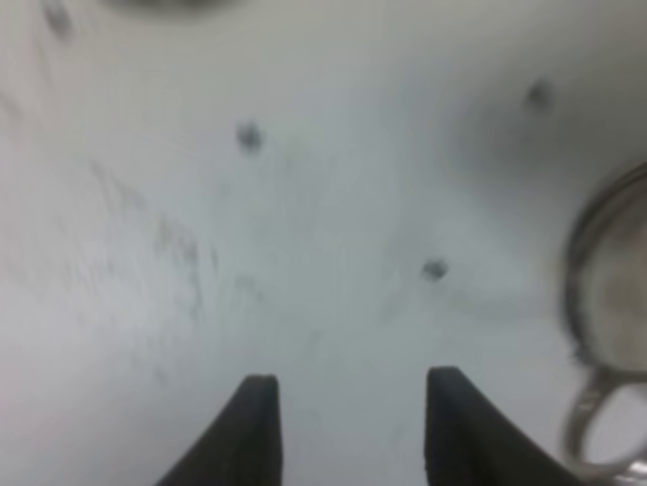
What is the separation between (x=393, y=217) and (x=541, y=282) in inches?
2.51

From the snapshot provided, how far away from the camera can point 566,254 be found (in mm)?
241

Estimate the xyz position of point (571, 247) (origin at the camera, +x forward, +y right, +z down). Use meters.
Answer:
(0.239, 0.095, 0.001)

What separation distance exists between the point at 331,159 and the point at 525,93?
7.5 cm

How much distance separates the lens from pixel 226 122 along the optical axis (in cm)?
23.6

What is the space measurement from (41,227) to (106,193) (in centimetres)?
3.1

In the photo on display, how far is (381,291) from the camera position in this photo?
0.817 feet

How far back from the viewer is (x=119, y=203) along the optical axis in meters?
0.247

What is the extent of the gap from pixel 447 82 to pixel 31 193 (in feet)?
0.551

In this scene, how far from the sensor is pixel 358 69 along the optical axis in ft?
0.748

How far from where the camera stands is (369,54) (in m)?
0.226

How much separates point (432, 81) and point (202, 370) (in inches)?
5.88

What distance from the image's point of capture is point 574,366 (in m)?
0.251

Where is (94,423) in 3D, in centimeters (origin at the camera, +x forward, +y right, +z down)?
(27.0, -10.1, 7.8)

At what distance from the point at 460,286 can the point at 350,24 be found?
0.108 m

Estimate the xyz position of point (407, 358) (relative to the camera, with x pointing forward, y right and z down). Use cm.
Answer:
(25.5, 3.4, 4.7)

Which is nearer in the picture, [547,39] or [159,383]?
[547,39]

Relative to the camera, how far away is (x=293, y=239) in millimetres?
246

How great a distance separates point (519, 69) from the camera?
225 millimetres
